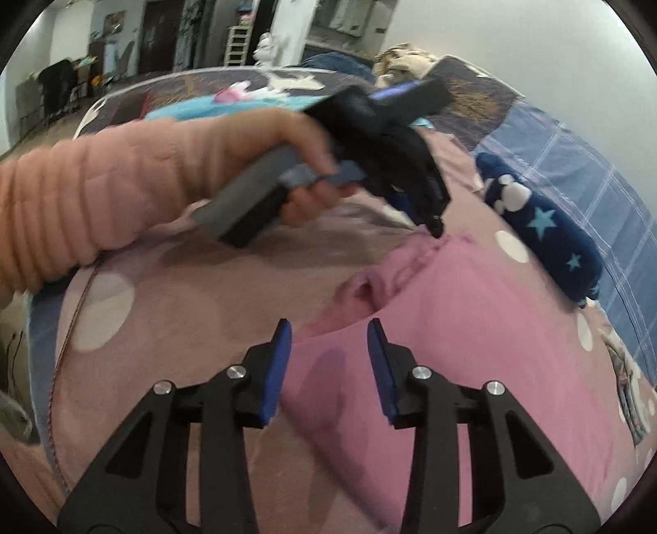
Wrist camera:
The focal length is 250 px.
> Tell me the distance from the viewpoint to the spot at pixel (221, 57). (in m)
2.732 m
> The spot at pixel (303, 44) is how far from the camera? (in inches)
80.3 in
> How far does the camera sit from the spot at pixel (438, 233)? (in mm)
235 mm
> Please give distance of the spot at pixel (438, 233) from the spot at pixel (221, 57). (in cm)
441.2 cm
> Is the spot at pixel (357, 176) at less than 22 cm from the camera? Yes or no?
Yes
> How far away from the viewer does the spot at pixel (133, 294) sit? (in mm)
133 mm
